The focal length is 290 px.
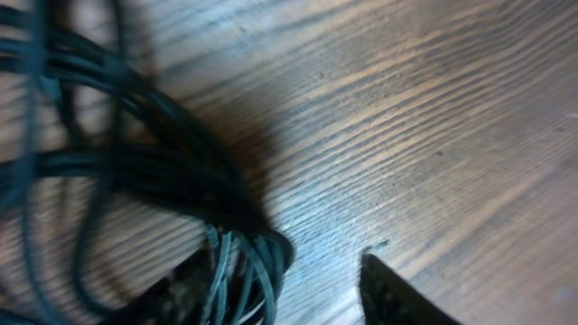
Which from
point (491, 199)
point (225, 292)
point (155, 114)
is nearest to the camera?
point (155, 114)

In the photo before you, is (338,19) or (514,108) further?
(514,108)

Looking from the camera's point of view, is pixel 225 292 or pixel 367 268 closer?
pixel 367 268

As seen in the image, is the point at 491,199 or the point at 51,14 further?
the point at 491,199

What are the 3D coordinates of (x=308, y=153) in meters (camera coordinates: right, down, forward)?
(0.008, -0.004, 0.123)

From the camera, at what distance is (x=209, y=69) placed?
0.346ft

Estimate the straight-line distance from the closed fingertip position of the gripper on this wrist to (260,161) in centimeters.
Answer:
4.3

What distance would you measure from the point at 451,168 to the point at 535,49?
0.066 m

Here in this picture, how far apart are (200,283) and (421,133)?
0.109 metres

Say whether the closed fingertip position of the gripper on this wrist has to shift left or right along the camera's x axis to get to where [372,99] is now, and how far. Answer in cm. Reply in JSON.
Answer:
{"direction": "right", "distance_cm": 3.6}

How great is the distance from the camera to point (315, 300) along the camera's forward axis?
144 mm

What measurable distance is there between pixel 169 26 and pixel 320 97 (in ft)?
0.196

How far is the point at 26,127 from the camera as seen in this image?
9.7 cm

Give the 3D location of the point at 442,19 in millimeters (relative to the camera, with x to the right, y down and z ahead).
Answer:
(63, -60, 120)

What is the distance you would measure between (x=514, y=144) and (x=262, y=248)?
0.135 meters

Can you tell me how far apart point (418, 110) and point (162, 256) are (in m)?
0.126

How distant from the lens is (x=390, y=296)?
6.9 centimetres

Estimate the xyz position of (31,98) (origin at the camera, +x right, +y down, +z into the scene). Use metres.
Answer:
(-0.085, -0.021, 0.095)

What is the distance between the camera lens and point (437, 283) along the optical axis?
16.0 centimetres

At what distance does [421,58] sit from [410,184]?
5.7 cm

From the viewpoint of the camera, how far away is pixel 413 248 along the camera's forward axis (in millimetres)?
149

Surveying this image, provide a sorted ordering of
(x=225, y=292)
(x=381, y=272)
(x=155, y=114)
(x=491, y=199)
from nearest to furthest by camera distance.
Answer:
(x=381, y=272), (x=155, y=114), (x=225, y=292), (x=491, y=199)

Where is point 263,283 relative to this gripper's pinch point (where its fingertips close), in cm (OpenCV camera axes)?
(-1.0, 1.7, 2.9)

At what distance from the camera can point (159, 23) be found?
98 mm

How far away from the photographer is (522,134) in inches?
5.75

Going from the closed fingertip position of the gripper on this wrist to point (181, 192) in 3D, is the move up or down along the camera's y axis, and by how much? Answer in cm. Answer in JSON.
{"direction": "up", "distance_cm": 2.3}

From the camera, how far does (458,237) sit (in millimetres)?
155
